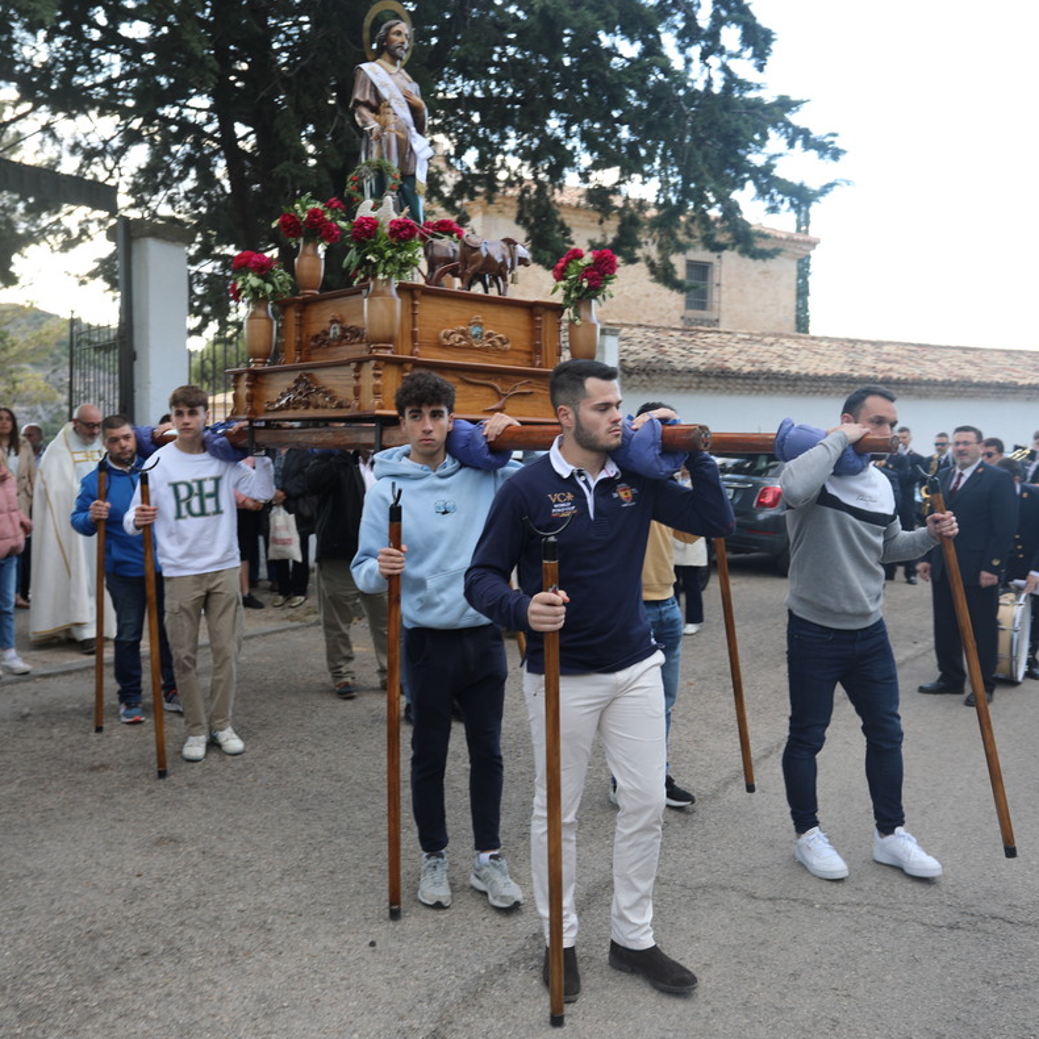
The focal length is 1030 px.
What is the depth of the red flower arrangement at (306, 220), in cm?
551.0
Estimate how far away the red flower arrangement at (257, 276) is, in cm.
561.3
